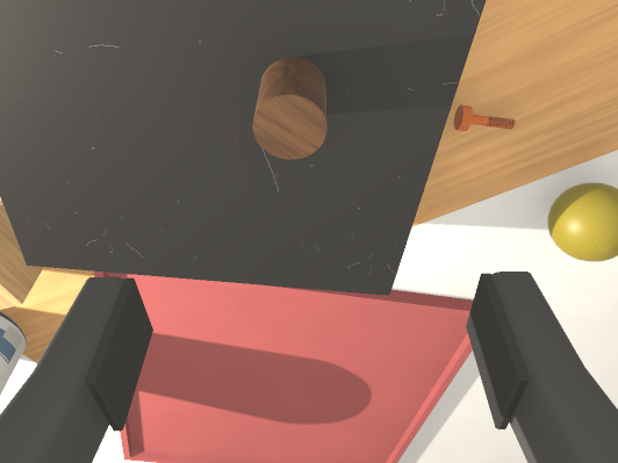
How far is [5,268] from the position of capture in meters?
0.269

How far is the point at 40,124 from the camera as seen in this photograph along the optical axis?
0.183 metres

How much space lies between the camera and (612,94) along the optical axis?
0.759ft

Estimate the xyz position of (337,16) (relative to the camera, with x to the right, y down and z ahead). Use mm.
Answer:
(9, -68, 155)

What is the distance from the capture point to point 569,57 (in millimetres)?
219

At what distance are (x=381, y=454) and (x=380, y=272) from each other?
1.042ft

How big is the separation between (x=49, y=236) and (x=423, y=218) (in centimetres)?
19.4

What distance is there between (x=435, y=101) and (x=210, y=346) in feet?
0.857

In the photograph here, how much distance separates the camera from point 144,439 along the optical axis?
46.9cm

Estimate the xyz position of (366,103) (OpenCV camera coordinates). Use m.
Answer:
(0.021, -0.046, 0.175)

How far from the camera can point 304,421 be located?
44.1 cm

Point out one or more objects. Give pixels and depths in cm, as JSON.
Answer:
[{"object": "bolt", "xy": [479, 120], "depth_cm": 23.2}, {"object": "cylinder", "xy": [290, 109], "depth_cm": 14.7}, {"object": "box", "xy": [170, 84], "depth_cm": 17.1}, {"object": "tray", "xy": [289, 376], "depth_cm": 39.3}, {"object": "ball", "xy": [593, 222], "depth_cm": 24.0}]

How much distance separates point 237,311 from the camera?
33.9 cm

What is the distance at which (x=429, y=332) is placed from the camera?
0.352 metres

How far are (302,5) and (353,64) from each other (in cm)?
2.6
